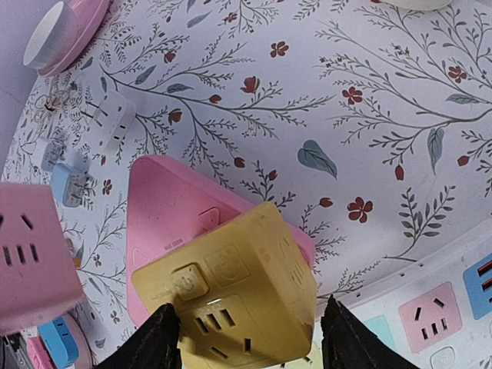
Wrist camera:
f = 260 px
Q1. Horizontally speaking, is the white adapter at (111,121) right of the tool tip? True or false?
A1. false

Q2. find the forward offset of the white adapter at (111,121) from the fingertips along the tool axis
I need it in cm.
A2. 17.9 cm forward.

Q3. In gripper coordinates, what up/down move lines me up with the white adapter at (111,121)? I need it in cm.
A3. 4.3 cm up.

